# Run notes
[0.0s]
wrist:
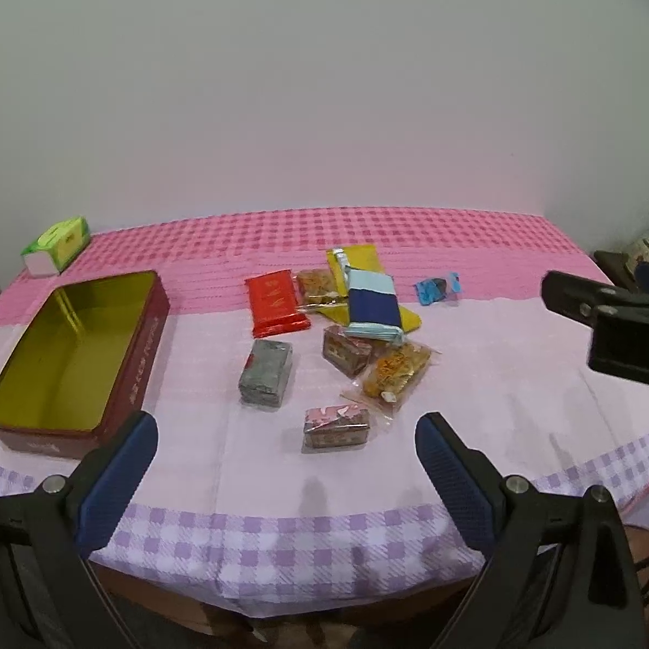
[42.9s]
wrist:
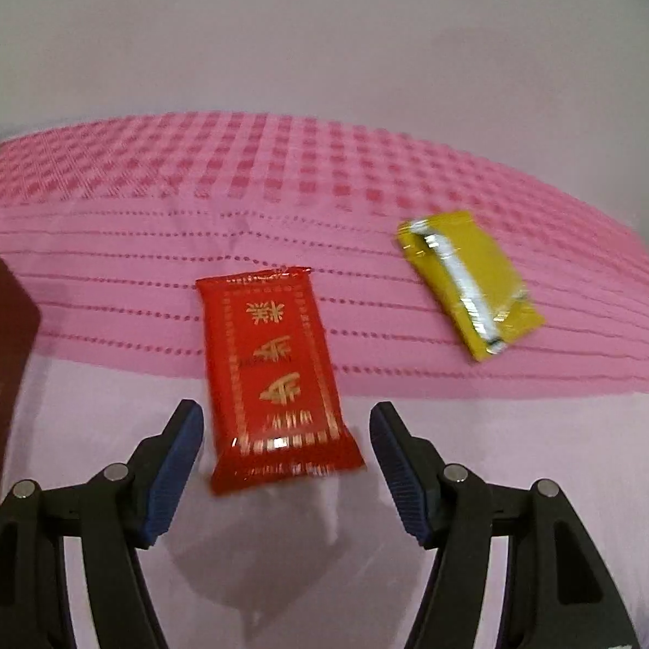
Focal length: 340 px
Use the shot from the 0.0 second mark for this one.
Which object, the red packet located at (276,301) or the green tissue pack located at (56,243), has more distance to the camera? green tissue pack
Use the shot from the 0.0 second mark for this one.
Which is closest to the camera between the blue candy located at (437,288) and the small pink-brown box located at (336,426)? small pink-brown box
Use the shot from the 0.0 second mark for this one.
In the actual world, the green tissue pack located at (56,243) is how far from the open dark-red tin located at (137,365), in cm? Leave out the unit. 40.4
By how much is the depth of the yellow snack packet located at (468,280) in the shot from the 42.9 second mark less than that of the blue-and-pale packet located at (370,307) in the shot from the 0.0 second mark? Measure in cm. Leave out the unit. 14.7
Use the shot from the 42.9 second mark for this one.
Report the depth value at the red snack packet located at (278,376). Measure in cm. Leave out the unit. 14.0
